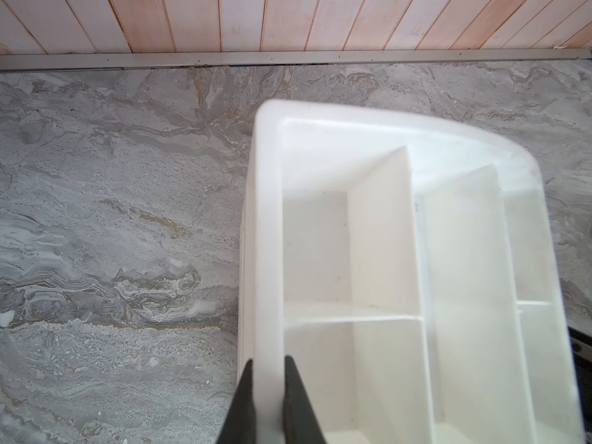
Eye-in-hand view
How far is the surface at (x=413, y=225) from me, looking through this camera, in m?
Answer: 0.136 m
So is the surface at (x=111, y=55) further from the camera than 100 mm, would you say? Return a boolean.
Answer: true
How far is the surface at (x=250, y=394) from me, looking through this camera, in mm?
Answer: 72 mm
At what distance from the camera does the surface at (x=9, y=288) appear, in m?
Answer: 0.257 m
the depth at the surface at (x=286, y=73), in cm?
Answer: 39.1 cm
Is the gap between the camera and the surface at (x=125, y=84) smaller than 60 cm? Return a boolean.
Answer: true
